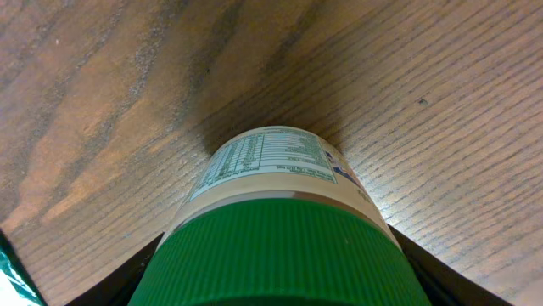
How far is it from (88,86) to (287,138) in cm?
9.3

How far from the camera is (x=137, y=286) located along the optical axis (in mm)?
61

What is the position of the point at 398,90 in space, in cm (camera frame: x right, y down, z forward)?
(5.4, -2.5, 11.4)

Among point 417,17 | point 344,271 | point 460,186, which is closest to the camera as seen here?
point 344,271

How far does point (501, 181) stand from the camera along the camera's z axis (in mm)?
123

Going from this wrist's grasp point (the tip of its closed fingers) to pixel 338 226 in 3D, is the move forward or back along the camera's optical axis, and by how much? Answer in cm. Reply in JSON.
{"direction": "back", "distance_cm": 3.3}

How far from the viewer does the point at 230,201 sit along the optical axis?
6.8 centimetres

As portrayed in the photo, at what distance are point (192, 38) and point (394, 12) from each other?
81 mm

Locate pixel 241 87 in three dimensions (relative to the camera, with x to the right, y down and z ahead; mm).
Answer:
(-12, -27, 118)

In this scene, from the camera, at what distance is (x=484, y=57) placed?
108 mm

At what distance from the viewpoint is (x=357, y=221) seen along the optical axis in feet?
0.215

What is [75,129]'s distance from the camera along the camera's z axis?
0.421ft

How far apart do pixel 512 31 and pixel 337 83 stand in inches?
2.66

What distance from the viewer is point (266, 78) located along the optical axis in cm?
11.6

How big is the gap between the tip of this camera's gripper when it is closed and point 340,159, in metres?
0.043

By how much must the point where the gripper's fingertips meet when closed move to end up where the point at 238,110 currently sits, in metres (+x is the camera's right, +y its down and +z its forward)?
(-0.013, -0.053, 0.026)

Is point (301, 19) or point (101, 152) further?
point (101, 152)

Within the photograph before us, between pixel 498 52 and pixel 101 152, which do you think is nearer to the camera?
pixel 498 52

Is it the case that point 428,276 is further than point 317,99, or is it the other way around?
point 317,99

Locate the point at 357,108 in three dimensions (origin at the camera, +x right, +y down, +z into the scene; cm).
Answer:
(3.8, -1.8, 11.7)

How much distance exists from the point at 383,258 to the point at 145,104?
11.1cm

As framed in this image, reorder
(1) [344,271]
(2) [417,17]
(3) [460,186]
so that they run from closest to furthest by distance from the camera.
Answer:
1. (1) [344,271]
2. (2) [417,17]
3. (3) [460,186]

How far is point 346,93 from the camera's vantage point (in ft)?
0.380

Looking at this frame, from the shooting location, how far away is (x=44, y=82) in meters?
0.122

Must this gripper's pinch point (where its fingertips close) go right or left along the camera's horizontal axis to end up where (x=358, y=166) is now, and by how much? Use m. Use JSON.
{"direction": "right", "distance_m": 0.041}

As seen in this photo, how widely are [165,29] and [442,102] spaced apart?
11.9cm
